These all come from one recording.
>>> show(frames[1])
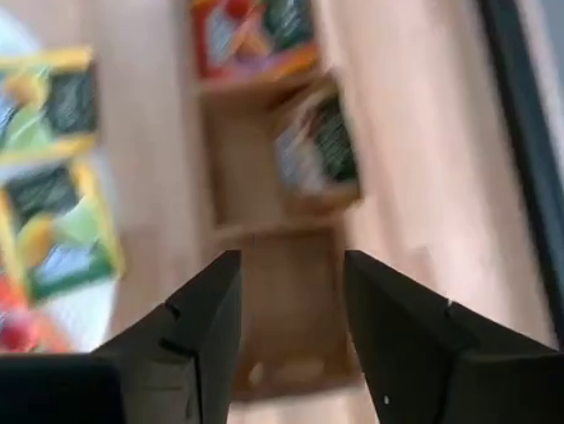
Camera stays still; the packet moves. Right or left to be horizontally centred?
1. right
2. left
1
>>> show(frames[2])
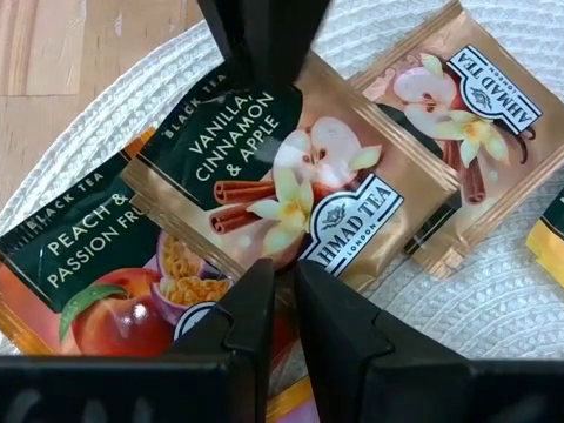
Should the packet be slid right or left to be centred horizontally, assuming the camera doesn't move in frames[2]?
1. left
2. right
1
